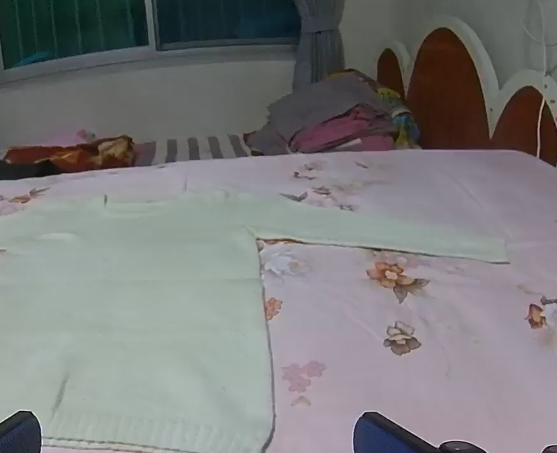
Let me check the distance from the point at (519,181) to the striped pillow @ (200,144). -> approx. 1.63 meters
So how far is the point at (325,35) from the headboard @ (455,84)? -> approx. 0.86 meters
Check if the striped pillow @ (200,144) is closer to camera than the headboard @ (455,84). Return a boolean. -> false
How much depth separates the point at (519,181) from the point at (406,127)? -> approx. 0.93 meters
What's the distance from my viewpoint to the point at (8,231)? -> approx. 0.69 meters
